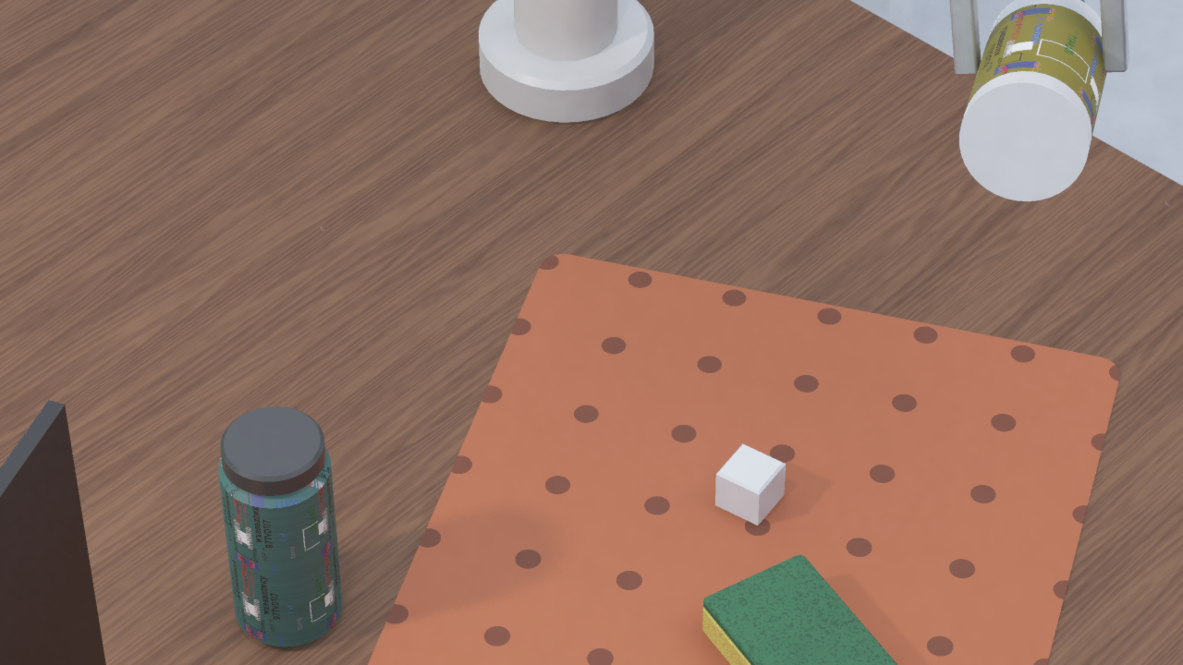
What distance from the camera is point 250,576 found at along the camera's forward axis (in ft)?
6.287

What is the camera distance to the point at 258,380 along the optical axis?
6.910ft

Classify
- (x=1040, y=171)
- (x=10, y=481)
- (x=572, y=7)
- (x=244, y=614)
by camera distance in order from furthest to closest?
(x=572, y=7) → (x=244, y=614) → (x=1040, y=171) → (x=10, y=481)

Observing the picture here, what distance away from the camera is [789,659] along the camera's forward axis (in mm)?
1913

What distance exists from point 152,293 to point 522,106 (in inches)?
10.86

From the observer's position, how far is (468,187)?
222.7cm

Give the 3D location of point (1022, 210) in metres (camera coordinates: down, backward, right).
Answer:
(-0.077, -2.210, 0.270)

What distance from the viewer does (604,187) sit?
87.69 inches

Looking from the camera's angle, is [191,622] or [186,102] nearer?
[191,622]

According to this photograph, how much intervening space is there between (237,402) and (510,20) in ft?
1.149

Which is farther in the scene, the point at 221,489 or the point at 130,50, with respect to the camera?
the point at 130,50

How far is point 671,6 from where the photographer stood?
92.71 inches

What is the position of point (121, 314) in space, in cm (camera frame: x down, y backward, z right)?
(-1.1, -214.8, -28.6)

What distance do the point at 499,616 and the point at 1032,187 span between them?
0.398m

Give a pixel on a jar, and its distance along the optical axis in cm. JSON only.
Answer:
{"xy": [280, 526], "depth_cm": 188.2}

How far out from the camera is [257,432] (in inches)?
74.13

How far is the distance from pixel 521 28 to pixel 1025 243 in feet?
1.153

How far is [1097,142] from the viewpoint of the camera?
2.254 m
